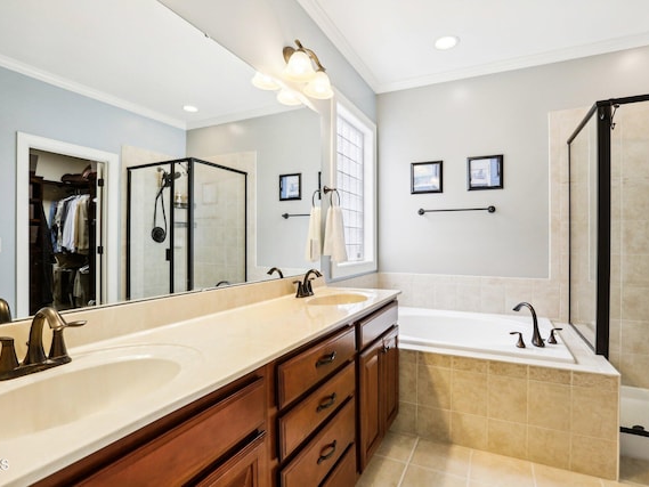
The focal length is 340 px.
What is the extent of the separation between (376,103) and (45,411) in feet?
10.4

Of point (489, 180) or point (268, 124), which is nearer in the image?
point (268, 124)

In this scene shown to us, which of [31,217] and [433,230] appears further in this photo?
[433,230]

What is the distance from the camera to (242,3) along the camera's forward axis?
1.59 metres

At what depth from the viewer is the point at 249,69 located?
1.64 metres

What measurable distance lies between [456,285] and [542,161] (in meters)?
1.19

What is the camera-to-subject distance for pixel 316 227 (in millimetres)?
2132

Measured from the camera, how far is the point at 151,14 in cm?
121

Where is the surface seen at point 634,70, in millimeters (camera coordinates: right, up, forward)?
(2222, 1241, 2341)

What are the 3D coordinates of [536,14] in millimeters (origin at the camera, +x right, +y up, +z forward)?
(1354, 1461, 2107)

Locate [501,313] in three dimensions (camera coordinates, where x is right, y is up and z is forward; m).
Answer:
(1.45, -0.57, 2.71)

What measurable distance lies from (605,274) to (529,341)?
607mm

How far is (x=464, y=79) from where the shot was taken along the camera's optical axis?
283 centimetres

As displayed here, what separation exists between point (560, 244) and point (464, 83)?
1.53m

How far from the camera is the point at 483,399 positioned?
6.16 ft

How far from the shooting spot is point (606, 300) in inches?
77.9

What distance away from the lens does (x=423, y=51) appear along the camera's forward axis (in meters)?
2.56

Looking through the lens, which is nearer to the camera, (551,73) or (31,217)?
(31,217)

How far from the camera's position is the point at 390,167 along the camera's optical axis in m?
3.12

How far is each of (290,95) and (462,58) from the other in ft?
5.28

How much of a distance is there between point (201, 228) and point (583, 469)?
7.17 ft

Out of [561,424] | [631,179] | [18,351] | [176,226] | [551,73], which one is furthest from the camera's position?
[551,73]

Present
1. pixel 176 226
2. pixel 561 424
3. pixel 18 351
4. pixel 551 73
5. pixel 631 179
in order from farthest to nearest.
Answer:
pixel 551 73 > pixel 631 179 > pixel 561 424 > pixel 176 226 > pixel 18 351
